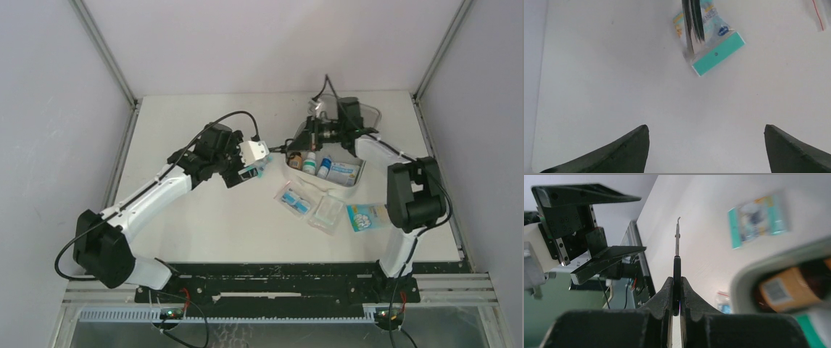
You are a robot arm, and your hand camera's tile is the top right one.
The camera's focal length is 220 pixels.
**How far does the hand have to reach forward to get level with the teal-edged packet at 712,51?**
About 16.1 cm.

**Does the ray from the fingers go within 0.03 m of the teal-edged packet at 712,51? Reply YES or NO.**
NO.

